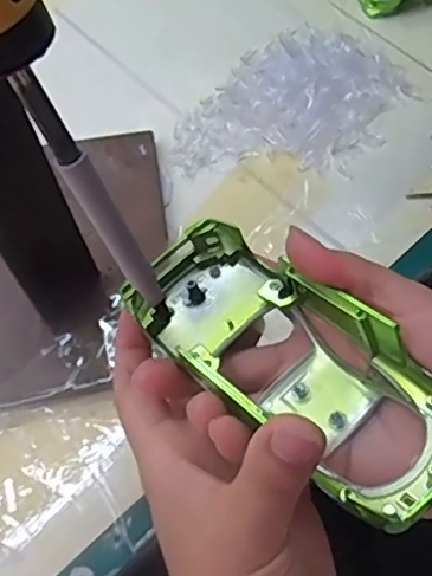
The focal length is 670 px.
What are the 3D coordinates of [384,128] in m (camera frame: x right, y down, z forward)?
(0.100, -0.095, 0.396)

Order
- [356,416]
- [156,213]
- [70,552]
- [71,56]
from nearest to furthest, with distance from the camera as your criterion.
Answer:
[356,416] → [70,552] → [156,213] → [71,56]

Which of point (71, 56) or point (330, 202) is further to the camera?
point (71, 56)

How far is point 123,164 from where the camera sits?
1.243 feet

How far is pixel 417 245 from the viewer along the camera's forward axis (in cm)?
36.5

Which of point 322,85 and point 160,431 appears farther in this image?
point 322,85

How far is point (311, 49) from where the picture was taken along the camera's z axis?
0.414 m

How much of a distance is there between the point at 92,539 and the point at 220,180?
0.662 feet

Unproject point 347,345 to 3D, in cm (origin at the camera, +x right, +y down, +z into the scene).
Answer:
(4.8, 2.1, 24.4)

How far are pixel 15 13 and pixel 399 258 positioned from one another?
254 mm

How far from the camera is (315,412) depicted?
236mm

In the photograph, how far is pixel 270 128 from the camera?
0.396 metres

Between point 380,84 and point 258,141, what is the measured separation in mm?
85

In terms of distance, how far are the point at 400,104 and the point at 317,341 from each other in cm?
21.7

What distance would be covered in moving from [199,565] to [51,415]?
0.485 feet

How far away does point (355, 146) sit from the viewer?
1.287 feet

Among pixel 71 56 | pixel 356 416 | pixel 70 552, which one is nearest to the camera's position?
pixel 356 416

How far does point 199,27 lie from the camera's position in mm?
441

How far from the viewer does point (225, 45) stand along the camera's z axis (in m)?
0.434

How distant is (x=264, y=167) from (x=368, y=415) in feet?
0.642

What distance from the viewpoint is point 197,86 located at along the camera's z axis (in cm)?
41.9

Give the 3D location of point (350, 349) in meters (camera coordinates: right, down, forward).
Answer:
(0.049, 0.022, 0.243)

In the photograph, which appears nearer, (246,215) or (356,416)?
(356,416)
